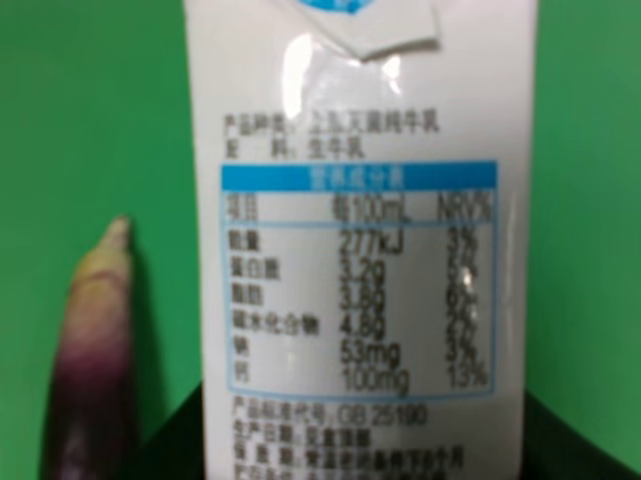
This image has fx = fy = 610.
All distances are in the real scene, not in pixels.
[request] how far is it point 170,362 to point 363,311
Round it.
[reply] ~24 cm
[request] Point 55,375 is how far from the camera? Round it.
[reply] ~25 cm
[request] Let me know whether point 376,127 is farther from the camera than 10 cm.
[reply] no
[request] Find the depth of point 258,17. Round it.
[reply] ~7 cm
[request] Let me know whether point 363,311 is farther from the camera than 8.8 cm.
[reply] no
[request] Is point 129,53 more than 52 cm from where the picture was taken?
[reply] no
